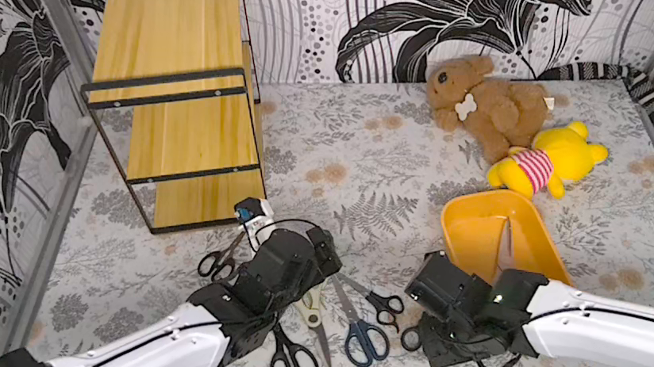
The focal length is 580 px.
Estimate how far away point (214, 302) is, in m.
0.64
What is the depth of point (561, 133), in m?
1.07
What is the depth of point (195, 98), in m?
0.78
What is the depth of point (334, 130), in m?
1.16
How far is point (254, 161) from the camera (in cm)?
89.2
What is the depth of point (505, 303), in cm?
60.5
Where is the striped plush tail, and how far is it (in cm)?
(570, 70), 123.8 cm
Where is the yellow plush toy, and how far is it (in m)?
(553, 159), 1.025 m
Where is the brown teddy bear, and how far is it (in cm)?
(502, 117), 103.4 cm
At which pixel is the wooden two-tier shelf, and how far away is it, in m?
(179, 114), 0.957 m
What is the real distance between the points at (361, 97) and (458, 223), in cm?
35.3
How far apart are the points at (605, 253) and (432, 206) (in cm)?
30.0
